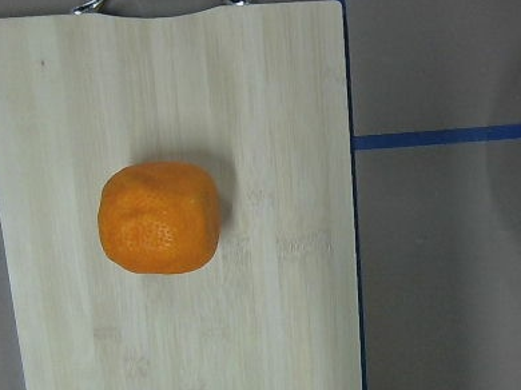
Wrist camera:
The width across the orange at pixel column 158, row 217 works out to 7 cm.
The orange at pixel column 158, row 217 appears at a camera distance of 36 cm.
